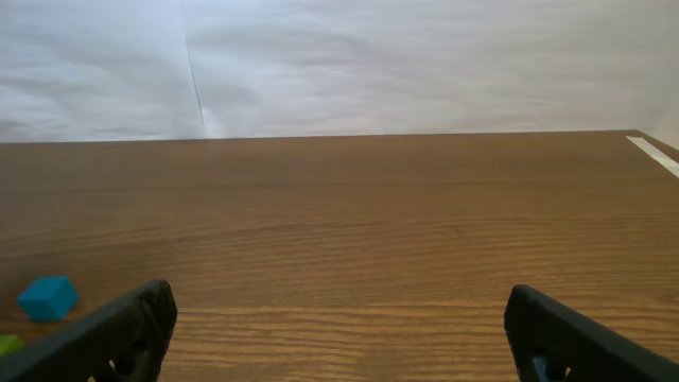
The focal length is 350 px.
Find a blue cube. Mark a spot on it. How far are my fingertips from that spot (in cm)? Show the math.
Where the fingertips would meet: at (338, 301), depth ~ 9.9 cm
Blue cube: at (48, 299), depth ~ 29.1 cm
Forward = object depth - fingertip depth = 29.1 - 9.9 = 19.2 cm
Right of the fingertips ~ -24.5 cm
Down from the fingertips ~ 5.8 cm
Distance = sqrt(forward**2 + right**2 + down**2) = sqrt(19.2**2 + (-24.5)**2 + 5.8**2) = 31.7 cm
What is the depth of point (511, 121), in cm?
63.4
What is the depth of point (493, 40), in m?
0.556
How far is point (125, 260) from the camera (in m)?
0.366
